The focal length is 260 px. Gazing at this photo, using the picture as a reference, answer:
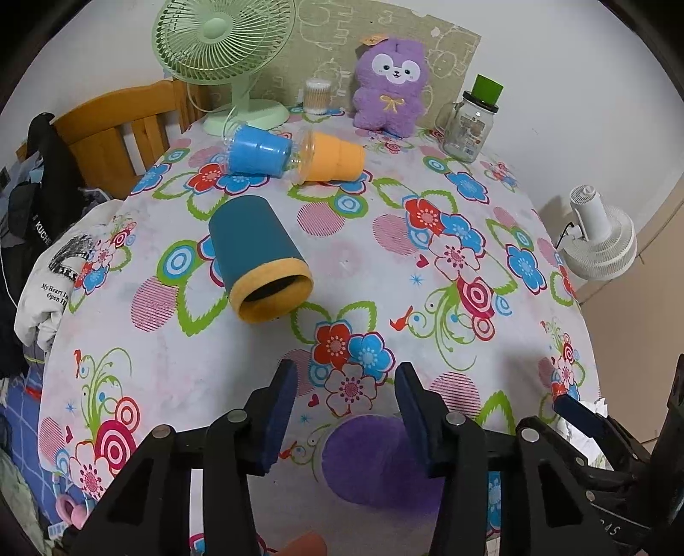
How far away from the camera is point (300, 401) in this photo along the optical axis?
0.187 m

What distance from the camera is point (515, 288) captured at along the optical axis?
280mm

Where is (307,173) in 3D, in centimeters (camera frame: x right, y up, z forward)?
(-4.2, 14.6, 27.8)

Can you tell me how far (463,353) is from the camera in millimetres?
226

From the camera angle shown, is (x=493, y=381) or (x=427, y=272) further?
(x=427, y=272)

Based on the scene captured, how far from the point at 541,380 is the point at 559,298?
0.492ft

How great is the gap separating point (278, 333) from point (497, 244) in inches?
12.05

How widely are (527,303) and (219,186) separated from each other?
0.423 metres

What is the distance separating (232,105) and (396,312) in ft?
1.569

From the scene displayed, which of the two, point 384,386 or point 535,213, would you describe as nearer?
point 384,386

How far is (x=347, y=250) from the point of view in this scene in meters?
0.266

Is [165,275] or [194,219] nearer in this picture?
[165,275]

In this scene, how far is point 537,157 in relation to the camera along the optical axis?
0.504 m

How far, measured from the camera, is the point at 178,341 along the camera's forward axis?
0.630ft

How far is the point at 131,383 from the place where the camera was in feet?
0.535

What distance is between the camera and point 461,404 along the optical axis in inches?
7.92

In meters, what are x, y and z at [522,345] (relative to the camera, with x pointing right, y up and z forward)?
(0.198, -0.052, 0.240)

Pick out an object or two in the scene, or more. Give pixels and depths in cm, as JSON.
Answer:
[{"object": "floral table", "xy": [385, 265], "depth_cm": 26.3}]
